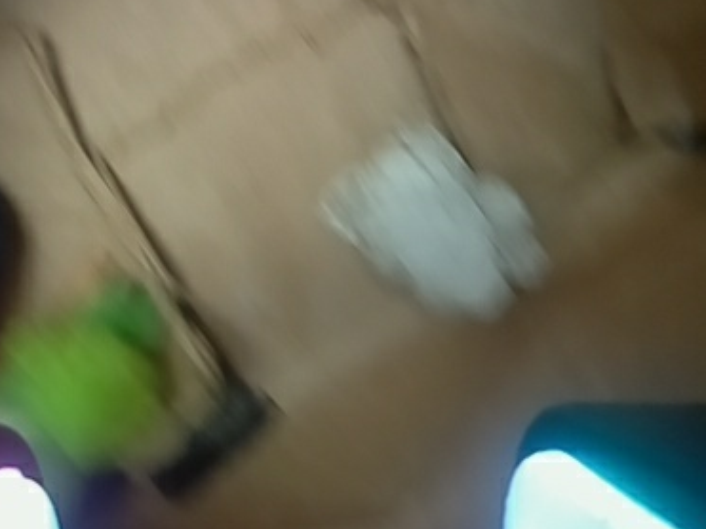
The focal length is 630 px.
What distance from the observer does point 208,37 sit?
7.70 inches

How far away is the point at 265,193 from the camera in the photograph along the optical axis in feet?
0.661

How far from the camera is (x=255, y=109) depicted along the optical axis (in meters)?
0.199

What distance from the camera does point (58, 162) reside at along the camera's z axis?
0.646ft

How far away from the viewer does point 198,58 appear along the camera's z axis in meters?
0.196

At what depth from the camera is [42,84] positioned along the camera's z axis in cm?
19.4

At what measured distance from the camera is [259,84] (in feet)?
0.649

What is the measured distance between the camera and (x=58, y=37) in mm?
193
